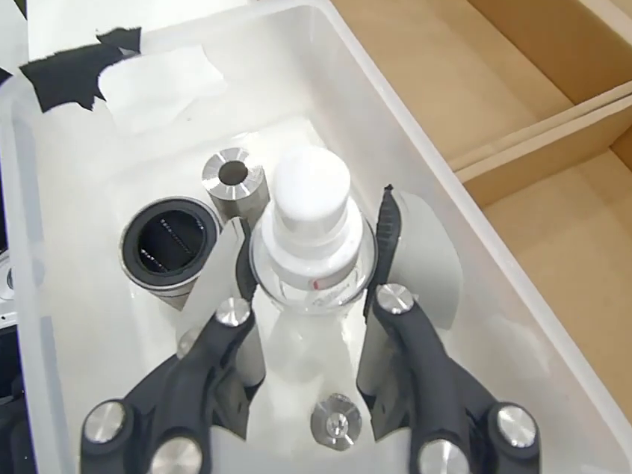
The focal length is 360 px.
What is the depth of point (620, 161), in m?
0.282
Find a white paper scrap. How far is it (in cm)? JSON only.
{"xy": [163, 87], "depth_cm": 22.5}
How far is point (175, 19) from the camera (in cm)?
35.6
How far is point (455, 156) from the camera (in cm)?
28.1
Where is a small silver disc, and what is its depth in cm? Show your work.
Location: (336, 422)
Endpoints: (325, 445), (347, 397)
Apparent size = sqrt((347 - 325)^2 + (445 - 397)^2) = 53 px
True size ≈ 2.5 cm
Depth = focal length * true size / apparent size = 360 * 2.5 / 53 = 17.0 cm
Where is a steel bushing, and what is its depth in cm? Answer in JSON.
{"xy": [234, 185], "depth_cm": 22.2}
